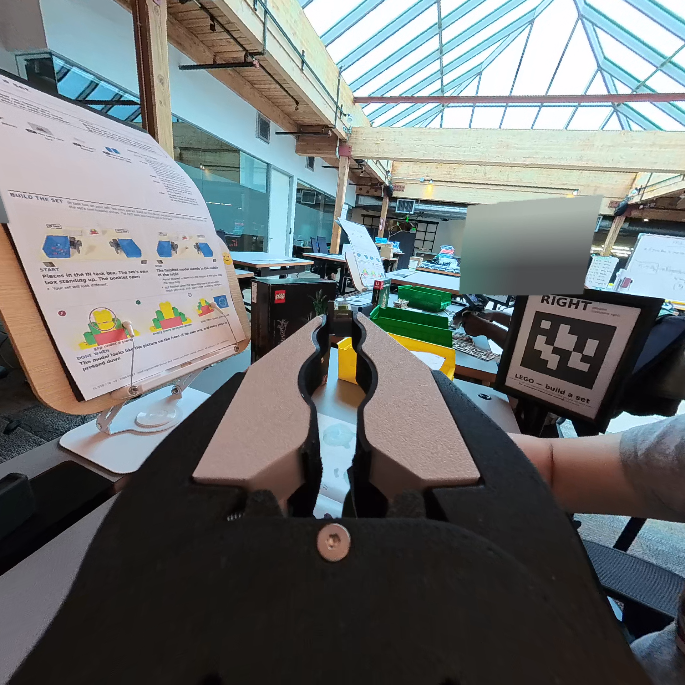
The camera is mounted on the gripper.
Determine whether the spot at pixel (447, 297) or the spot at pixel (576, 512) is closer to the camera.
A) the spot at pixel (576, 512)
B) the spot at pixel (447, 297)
A
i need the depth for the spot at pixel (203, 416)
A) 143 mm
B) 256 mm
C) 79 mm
C
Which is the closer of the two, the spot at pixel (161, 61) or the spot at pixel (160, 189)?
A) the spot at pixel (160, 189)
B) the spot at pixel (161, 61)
A
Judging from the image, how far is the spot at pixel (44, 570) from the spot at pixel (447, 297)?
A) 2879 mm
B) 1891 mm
B
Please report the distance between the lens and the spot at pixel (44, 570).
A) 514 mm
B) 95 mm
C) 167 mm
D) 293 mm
D
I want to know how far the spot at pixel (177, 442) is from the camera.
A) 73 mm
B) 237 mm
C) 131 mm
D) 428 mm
A
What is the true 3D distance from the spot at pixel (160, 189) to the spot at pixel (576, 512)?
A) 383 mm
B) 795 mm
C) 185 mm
B
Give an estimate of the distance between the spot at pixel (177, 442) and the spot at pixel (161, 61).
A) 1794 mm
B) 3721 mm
B
